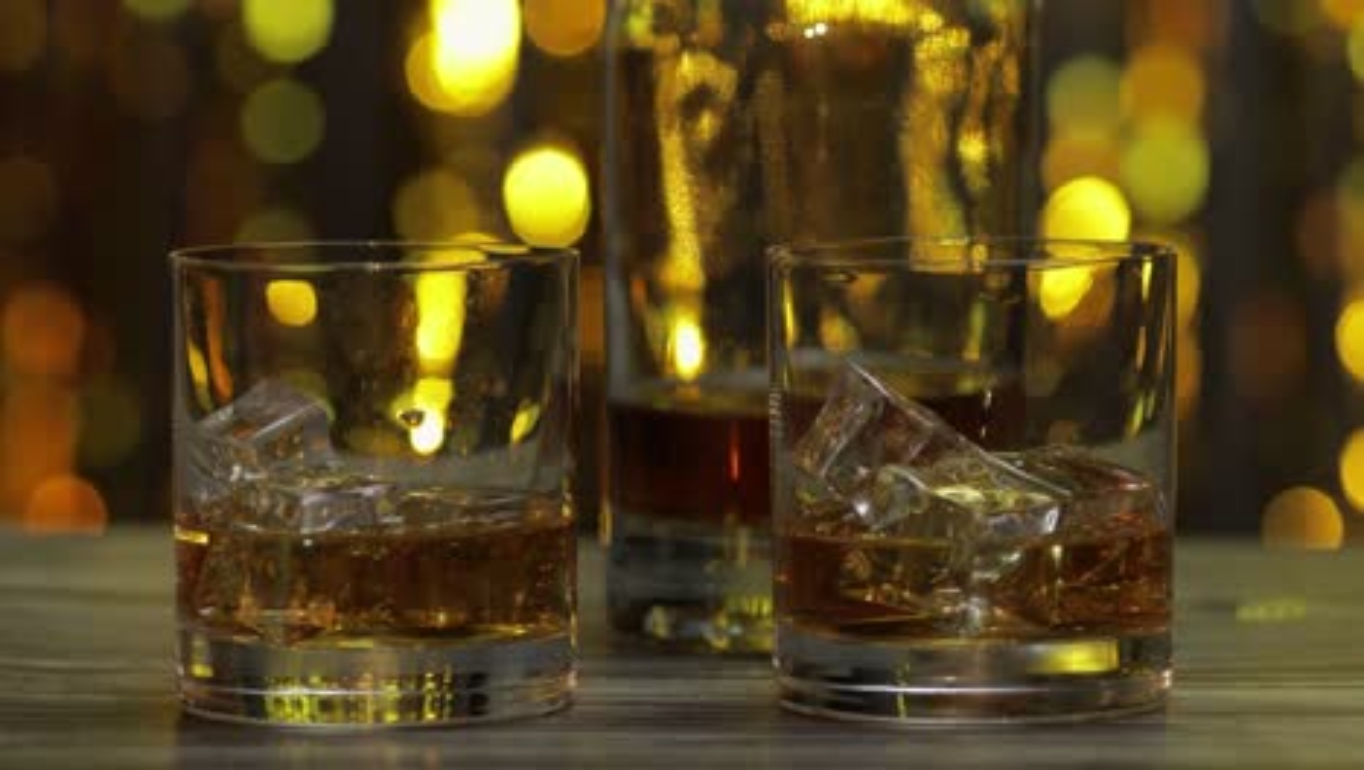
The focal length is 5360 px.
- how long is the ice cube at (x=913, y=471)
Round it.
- approx. 5cm
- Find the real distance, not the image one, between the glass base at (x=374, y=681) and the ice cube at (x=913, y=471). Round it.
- approx. 11cm
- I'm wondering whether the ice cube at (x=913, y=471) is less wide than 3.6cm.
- yes
